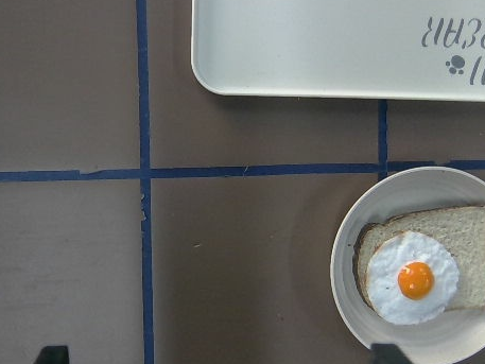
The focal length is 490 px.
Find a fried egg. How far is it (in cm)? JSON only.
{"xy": [413, 274], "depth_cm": 47.0}
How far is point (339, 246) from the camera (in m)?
0.48
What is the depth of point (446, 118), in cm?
49.8
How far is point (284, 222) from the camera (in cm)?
49.4
